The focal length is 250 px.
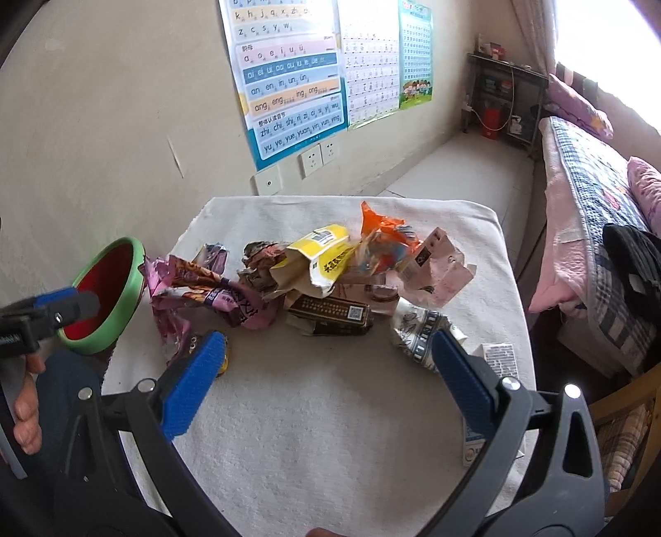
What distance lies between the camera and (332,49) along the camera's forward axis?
0.59 m

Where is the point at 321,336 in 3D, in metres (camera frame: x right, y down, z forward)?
(-0.008, 0.082, 0.265)

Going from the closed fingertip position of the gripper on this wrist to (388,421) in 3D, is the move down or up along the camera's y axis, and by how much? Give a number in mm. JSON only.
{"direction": "down", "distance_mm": 114}

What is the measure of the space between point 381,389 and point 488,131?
7.363 feet

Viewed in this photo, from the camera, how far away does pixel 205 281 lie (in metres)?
0.27

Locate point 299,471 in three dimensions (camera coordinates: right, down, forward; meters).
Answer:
(-0.026, 0.192, 0.170)

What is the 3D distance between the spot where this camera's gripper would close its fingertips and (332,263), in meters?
0.13

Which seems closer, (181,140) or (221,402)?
(221,402)

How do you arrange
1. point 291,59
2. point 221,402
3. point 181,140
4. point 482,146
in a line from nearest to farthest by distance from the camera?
point 221,402
point 181,140
point 291,59
point 482,146

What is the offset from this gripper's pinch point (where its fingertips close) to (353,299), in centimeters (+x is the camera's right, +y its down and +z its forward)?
(2.5, 0.7, 14.1)

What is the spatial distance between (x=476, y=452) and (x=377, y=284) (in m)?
0.20

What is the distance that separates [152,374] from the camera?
0.770 feet

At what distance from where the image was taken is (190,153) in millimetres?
483

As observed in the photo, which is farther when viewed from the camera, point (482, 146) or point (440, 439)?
point (482, 146)

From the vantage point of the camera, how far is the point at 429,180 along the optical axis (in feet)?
4.12

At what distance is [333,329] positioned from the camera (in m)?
0.26

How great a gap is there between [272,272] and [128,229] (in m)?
0.46

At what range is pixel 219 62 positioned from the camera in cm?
40.4

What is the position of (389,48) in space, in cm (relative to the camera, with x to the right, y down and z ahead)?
(24.4, -85.1, 74.3)

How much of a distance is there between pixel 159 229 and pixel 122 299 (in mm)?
287

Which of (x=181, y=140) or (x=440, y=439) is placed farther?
(x=181, y=140)

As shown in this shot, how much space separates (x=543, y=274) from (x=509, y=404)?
18.01 inches

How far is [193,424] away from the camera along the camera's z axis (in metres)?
0.20

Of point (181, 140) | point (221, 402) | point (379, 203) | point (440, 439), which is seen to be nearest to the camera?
point (440, 439)

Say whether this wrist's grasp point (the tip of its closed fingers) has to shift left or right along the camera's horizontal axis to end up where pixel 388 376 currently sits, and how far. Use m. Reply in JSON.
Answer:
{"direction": "right", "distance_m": 0.057}

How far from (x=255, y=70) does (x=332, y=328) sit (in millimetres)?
610

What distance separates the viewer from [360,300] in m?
0.27
